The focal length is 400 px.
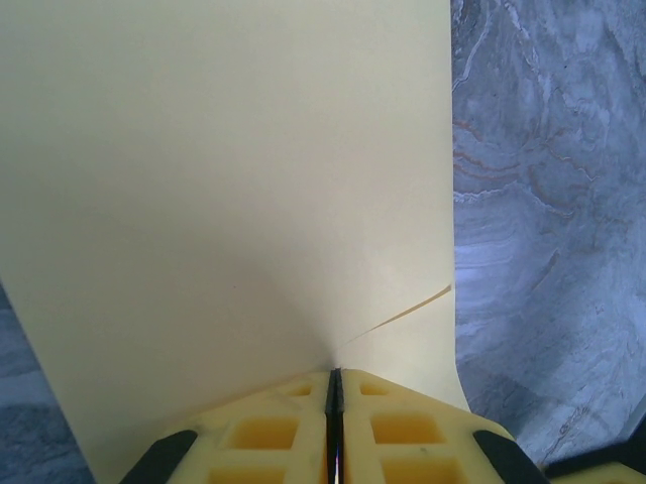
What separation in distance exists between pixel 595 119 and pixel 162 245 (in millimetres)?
182

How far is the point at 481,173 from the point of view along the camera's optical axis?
0.119m

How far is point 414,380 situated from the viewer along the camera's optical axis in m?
0.116

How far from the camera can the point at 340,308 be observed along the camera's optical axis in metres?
0.090

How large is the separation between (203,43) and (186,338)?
0.158ft

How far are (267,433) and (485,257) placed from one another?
0.090 m

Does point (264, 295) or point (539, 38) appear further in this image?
point (539, 38)

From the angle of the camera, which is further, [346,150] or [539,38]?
[539,38]

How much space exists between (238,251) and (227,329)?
0.015 meters

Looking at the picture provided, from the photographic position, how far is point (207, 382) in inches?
2.84

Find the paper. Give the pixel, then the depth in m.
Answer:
[223, 182], 0.067 m

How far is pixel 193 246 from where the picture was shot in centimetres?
6.5

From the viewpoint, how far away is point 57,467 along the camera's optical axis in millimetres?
60

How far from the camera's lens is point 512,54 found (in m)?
0.117

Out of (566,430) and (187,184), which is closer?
(187,184)

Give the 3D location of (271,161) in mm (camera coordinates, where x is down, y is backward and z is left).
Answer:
(-15, -72, 10)

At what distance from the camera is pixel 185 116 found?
61 millimetres

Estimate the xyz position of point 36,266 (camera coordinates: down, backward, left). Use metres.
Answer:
(0.003, -0.053, 0.040)
